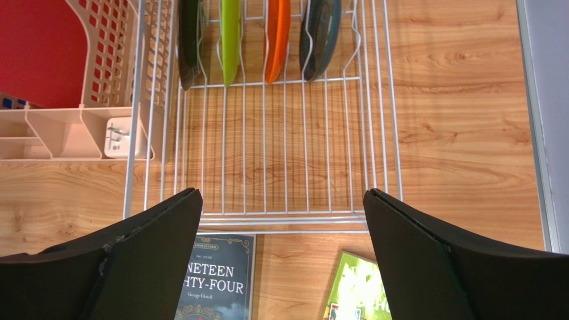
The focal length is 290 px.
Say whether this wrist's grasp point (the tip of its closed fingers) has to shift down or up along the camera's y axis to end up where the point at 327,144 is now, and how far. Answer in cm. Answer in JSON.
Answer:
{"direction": "up", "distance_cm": 3.8}

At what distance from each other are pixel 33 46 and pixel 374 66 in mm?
463

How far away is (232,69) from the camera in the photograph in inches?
14.32

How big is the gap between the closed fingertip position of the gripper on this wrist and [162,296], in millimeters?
70

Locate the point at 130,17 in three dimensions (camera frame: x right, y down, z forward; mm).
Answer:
(-254, -241, 482)

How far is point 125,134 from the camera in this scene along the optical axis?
394mm

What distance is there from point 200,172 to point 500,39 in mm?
497

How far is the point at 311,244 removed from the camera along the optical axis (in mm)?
408

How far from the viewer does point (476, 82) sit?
16.59 inches

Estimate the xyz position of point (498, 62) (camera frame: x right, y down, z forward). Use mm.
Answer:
(326, -144, 423)

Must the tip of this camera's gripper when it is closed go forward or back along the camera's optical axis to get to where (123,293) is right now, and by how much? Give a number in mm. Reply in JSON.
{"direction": "back", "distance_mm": 69}

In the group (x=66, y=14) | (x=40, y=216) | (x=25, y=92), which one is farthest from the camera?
(x=40, y=216)

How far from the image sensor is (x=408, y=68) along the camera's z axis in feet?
1.427

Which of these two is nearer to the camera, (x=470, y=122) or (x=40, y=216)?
(x=470, y=122)

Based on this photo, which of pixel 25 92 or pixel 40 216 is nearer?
pixel 25 92

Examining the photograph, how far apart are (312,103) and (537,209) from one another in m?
0.344

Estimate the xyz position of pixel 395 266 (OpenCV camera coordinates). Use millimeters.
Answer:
(43, 40, 106)

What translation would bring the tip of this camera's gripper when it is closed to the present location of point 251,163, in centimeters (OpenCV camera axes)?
(-4.3, -1.1, 28.5)

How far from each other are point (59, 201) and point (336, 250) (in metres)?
0.440

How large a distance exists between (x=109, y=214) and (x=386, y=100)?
462 mm

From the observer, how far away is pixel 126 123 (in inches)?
15.59

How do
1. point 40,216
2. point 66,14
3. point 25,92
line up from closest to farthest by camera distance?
point 25,92 < point 66,14 < point 40,216

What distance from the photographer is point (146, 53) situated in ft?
1.284

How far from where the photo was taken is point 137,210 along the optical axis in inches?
17.33

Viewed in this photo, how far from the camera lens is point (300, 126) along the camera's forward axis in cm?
43.6

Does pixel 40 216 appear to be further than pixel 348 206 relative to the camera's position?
Yes

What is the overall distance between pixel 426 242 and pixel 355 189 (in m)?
0.338
